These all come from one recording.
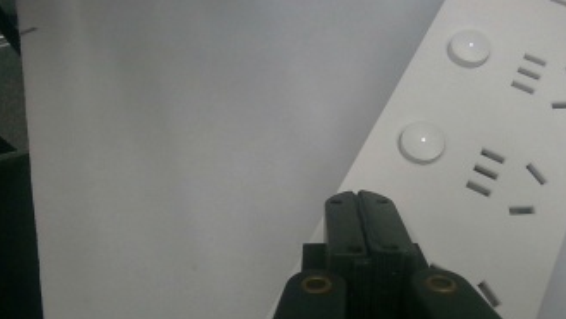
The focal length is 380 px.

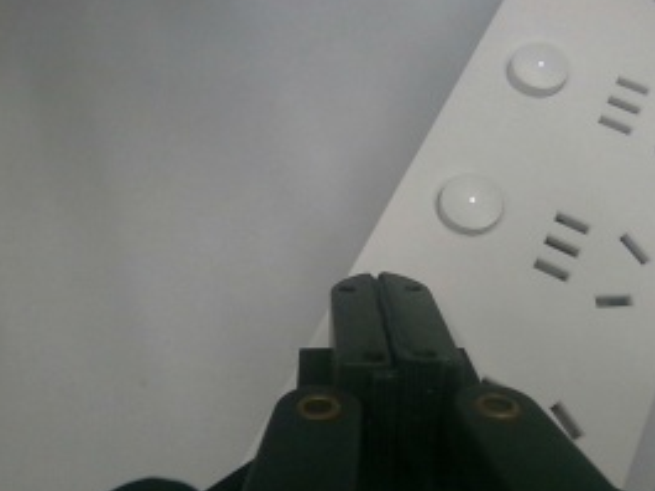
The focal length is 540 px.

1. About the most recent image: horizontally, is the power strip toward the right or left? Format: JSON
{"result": "right"}
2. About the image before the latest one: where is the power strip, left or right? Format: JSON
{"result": "right"}
